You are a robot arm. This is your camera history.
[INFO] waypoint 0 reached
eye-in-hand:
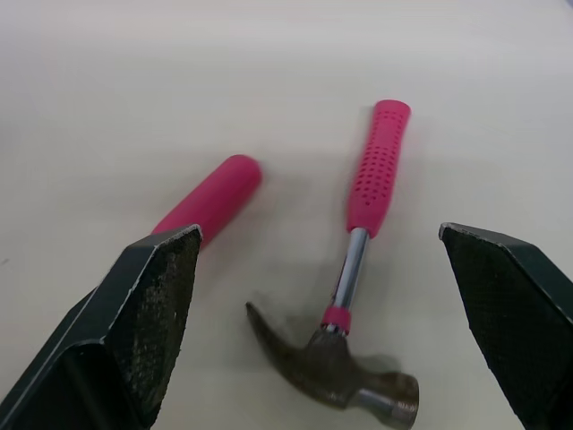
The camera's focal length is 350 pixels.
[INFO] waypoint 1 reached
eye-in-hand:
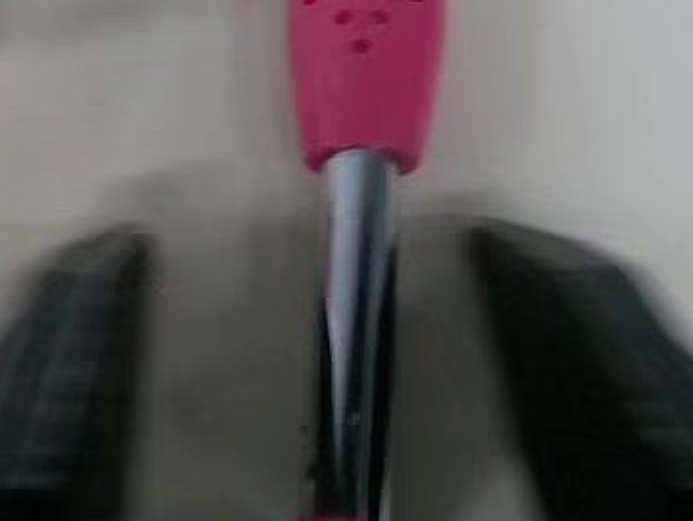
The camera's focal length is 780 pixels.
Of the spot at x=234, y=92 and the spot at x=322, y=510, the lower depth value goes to the spot at x=322, y=510.
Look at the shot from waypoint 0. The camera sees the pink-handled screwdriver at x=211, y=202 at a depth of 6 in.
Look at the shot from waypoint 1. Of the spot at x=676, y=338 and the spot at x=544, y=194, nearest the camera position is the spot at x=676, y=338.
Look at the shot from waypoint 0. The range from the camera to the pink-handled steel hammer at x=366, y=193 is 7 in.
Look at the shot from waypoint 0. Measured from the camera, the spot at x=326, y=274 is 6 in away.
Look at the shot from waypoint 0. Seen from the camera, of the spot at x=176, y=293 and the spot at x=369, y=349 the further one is the spot at x=369, y=349.
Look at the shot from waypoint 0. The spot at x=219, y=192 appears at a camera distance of 6 in.
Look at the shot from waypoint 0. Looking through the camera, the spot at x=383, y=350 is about 5 in away.
